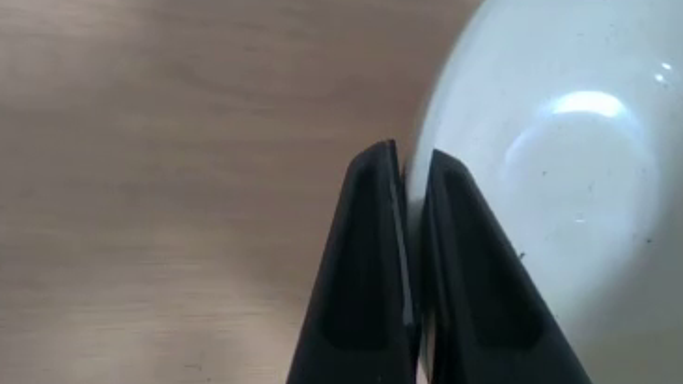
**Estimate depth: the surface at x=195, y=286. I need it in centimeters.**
18.3 cm, roughly.

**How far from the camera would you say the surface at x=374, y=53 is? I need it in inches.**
About 8.3 in from the camera.

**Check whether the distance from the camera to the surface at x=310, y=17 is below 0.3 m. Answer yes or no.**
yes

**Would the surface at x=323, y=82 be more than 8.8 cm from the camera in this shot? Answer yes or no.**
yes

